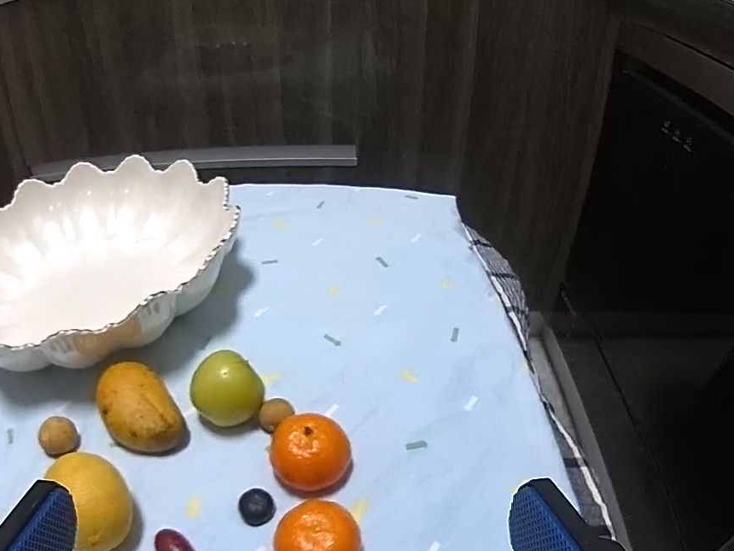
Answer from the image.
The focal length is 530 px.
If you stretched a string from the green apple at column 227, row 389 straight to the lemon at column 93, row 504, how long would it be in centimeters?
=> Close to 11.0 centimeters.
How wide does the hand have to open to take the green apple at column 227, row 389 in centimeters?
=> Close to 4.6 centimeters.
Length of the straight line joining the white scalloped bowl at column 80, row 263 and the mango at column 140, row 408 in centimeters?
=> ~23.8 centimeters
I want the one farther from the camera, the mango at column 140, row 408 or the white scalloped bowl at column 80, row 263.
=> The farther one is the white scalloped bowl.
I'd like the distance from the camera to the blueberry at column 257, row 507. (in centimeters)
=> Looks like 28.5 centimeters.
